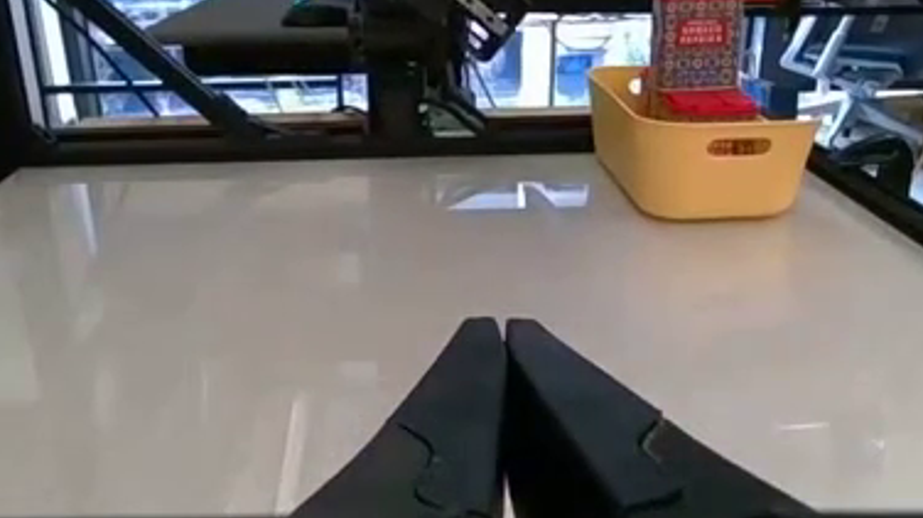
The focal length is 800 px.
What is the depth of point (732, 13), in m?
0.626
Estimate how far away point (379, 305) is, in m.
0.476
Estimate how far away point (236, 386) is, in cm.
39.7
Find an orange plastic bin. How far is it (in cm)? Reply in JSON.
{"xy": [720, 168], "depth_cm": 56.4}
